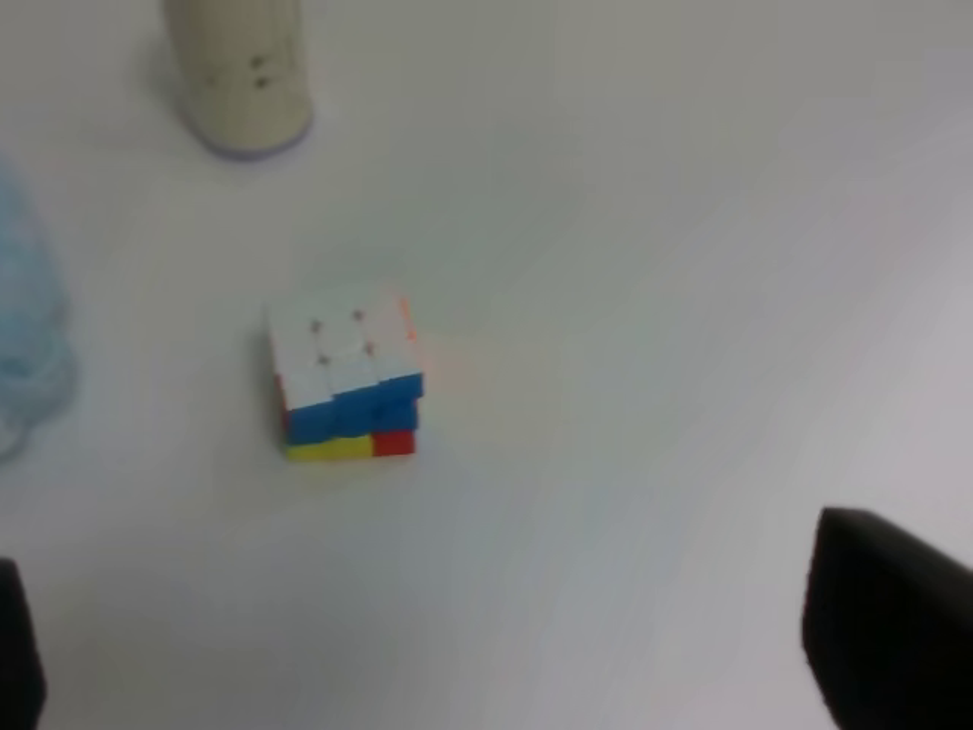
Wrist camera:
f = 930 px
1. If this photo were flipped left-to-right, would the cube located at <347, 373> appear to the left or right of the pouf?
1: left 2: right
1
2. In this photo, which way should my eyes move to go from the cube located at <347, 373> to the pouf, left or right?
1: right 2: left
2
